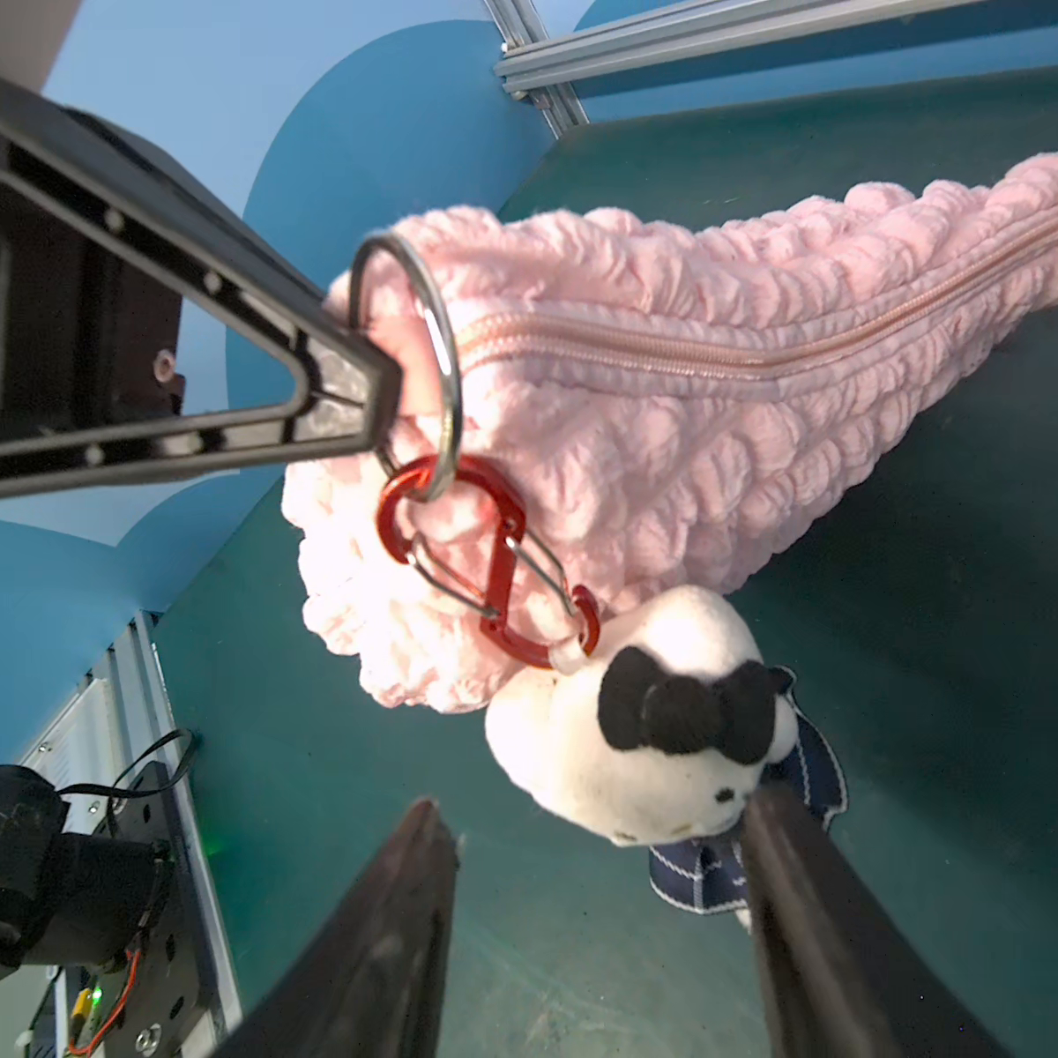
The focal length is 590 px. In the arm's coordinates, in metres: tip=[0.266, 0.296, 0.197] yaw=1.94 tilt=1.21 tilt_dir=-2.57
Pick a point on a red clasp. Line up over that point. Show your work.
Red clasp: at (475, 472)
Spot straight below the gripper: (813, 957)
Gap right in the picture ≈ -0.011 m
Gap up in the picture ≈ 0.060 m
Picture right, in the arm's axes = (cos(yaw), sin(yaw)) = (cos(1.94), sin(1.94)) = (-0.361, 0.933)
Picture up, in the arm's axes = (-sin(yaw), cos(yaw)) = (-0.933, -0.361)
Move = gap right · picture right + gap up · picture up = -0.011 · (-0.361, 0.933) + 0.060 · (-0.933, -0.361) = (-0.052, -0.032) m
New position = tip + move = (0.266, 0.296) + (-0.052, -0.032) = (0.214, 0.264) m
Distance to move = √((-0.052)² + (-0.032)²) = 0.061 m
Lined up already (within 0.02 m)? 0.061 ≥ 0.02, so no
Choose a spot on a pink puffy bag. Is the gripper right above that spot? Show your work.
Pink puffy bag: at (698, 376)
Spot straight below the gripper: (813, 957)
Gap right in the picture ≈ 0.031 m (measured parallel to the ground, though from here the point appears left of the landing spot)
Gap up in the picture ≈ 0.095 m
Picture right, in the arm's axes = (cos(yaw), sin(yaw)) = (cos(1.94), sin(1.94)) = (-0.361, 0.933)
Picture up, in the arm's axes = (-sin(yaw), cos(yaw)) = (-0.933, -0.361)
Move = gap right · picture right + gap up · picture up = 0.031 · (-0.361, 0.933) + 0.095 · (-0.933, -0.361) = (-0.100, -0.005) m
New position = tip + move = (0.266, 0.296) + (-0.100, -0.005) = (0.166, 0.291) m
Distance to move = √((-0.100)² + (-0.005)²) = 0.100 m
Lined up (within 0.02 m)? 0.100 ≥ 0.02, so no
